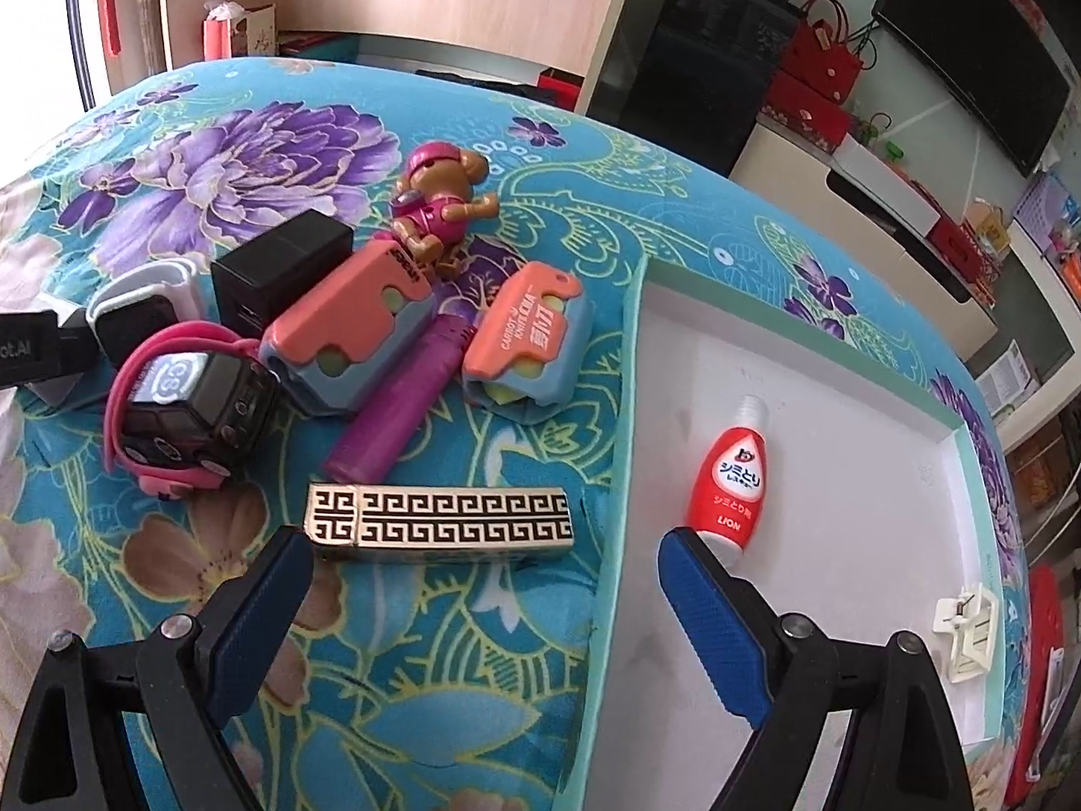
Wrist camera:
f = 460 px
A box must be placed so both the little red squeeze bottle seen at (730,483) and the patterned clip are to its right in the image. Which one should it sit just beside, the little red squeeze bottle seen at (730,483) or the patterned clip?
The patterned clip
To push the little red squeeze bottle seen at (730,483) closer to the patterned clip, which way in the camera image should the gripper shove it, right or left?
Left
